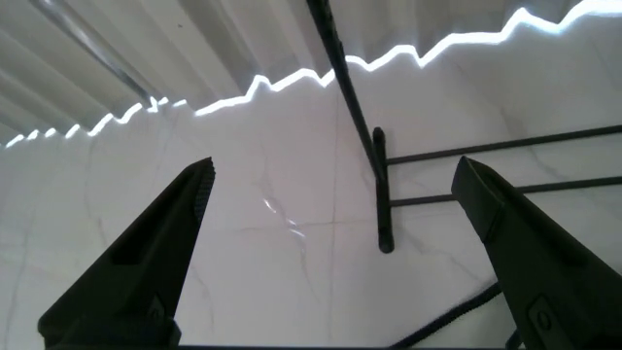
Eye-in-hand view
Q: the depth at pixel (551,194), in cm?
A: 77.6
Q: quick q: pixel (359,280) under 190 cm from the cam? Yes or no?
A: yes
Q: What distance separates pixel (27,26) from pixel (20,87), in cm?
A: 39.1
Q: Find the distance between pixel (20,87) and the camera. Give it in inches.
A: 57.2
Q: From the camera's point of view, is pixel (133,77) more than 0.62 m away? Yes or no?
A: yes
